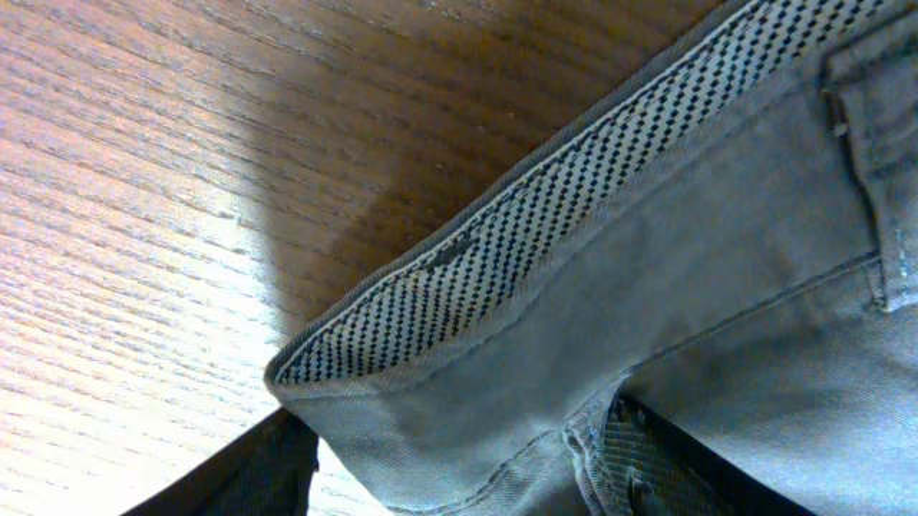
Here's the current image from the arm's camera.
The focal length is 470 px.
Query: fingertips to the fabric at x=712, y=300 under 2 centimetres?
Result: No.
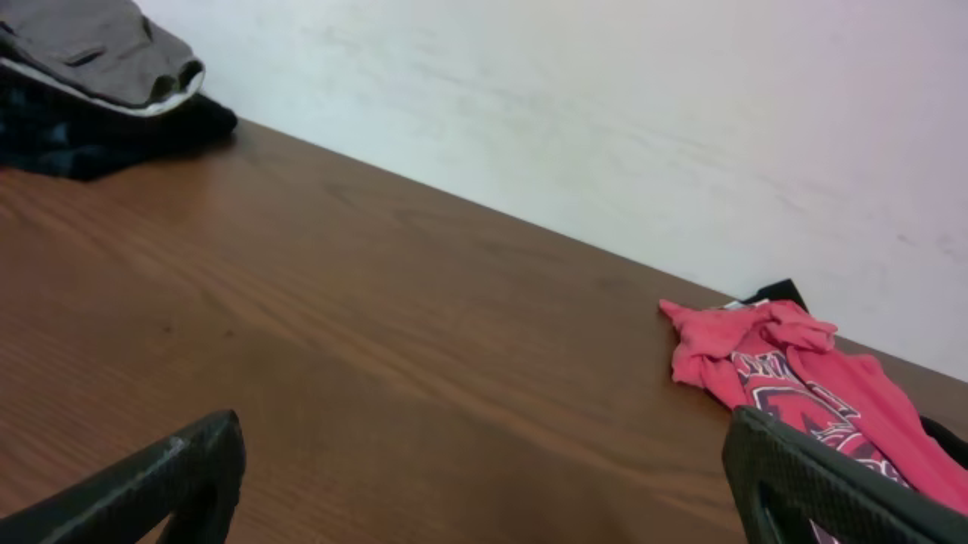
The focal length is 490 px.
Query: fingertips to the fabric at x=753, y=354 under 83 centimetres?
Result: Yes.
